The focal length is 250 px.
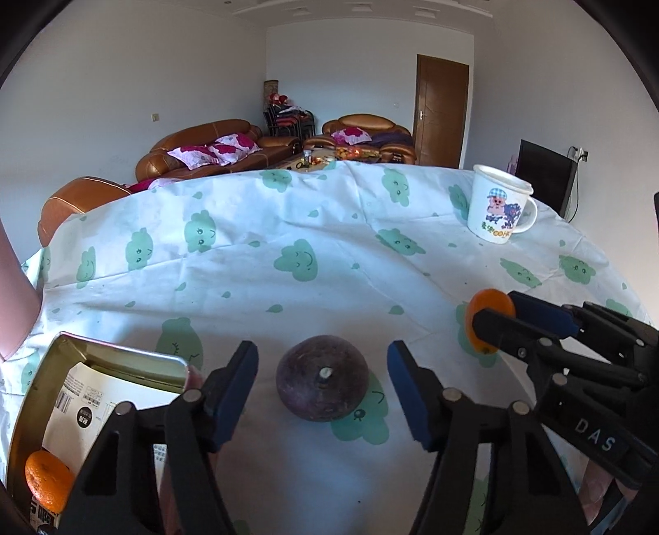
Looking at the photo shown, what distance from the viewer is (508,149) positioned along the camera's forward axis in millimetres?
2049

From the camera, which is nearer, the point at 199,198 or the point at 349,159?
the point at 199,198

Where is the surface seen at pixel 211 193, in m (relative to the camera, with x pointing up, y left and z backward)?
(0.118, 0.147, -0.298)

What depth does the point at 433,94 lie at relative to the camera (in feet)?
9.541

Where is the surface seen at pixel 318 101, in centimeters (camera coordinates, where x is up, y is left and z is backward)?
(304.2, 6.7, -346.0)

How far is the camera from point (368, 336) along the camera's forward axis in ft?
0.606

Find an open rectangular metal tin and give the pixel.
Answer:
(103,354)

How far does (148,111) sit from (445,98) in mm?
4143

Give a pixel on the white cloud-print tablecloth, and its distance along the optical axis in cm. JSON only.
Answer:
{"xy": [288, 231], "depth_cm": 29.8}

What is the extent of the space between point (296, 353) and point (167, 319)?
13.2cm

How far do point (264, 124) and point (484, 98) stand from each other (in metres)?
3.622

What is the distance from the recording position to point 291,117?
3.296m

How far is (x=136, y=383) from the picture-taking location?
137 mm

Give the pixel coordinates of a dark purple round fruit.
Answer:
(322,377)

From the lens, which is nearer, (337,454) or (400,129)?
(337,454)

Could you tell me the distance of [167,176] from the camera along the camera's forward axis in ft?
5.687

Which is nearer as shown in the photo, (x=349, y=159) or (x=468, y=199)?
(x=468, y=199)

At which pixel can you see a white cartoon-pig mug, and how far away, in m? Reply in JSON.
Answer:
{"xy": [497, 210], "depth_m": 0.273}

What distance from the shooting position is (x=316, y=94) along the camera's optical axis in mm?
3393

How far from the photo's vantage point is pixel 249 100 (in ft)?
10.374

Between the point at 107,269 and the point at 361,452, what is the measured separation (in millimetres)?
350
